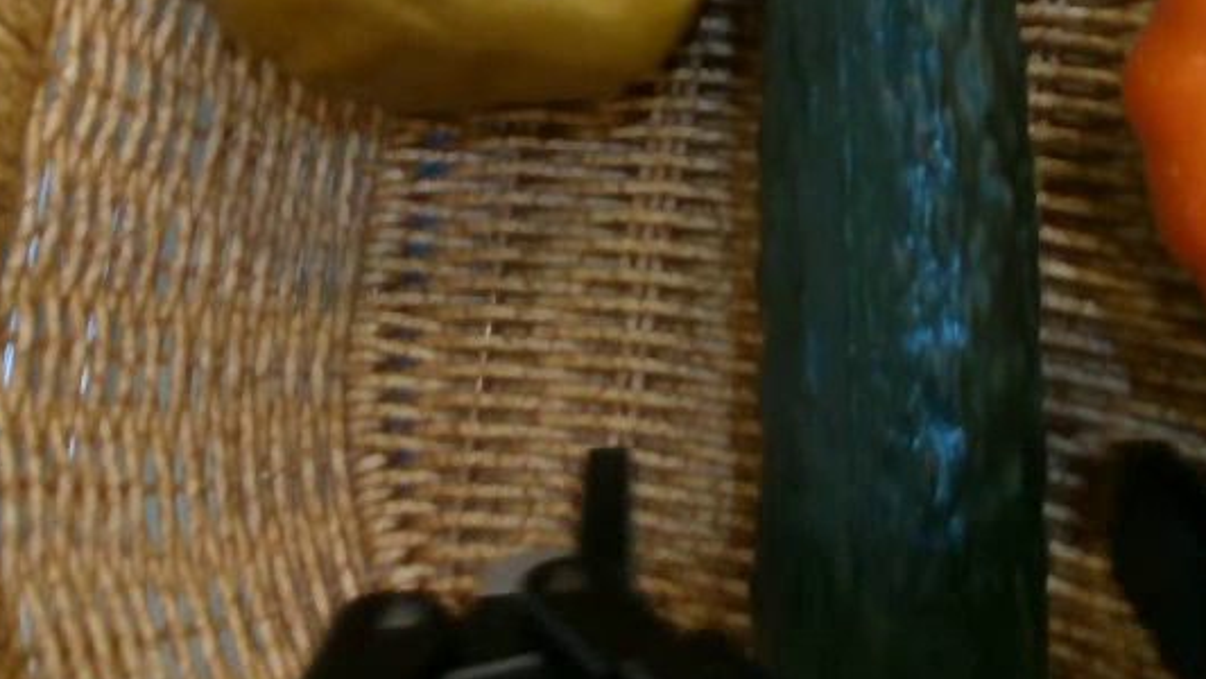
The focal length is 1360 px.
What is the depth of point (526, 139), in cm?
23.9
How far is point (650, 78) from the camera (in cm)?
23.5
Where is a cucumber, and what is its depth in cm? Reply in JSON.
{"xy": [901, 521], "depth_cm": 17.5}
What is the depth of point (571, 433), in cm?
22.9
